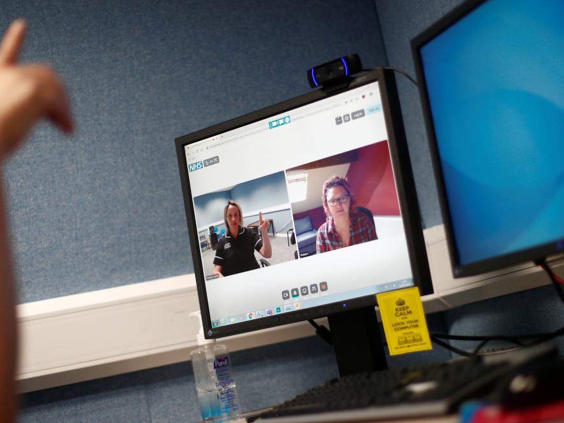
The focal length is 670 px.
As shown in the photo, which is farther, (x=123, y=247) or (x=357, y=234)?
(x=123, y=247)

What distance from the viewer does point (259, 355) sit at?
166 cm

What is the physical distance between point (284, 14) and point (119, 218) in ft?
2.37

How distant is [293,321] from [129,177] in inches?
25.7

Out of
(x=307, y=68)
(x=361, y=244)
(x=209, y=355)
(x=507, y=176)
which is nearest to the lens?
(x=507, y=176)

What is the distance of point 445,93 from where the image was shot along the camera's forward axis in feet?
3.36

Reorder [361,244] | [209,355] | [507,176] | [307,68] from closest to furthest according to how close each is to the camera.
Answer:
[507,176]
[361,244]
[209,355]
[307,68]

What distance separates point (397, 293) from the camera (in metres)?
1.16

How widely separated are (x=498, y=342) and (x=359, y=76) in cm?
66

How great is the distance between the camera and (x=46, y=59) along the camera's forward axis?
169 centimetres

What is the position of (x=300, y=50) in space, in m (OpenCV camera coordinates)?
(0.05, -0.44, 1.84)

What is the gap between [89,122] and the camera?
1691 millimetres

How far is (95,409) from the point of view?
1551mm

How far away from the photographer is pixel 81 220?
1.65 meters

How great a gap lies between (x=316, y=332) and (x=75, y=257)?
0.64 meters

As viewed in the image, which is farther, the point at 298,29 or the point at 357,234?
the point at 298,29

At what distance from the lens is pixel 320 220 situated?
1240 millimetres

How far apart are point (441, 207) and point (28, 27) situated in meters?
1.20

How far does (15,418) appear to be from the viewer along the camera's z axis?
0.55 meters

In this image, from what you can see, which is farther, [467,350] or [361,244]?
[467,350]

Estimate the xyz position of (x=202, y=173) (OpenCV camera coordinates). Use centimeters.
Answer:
(-17, -8, 141)

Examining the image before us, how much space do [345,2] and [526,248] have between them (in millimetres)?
1207

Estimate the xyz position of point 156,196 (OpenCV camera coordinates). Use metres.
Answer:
(-0.32, -0.04, 1.70)
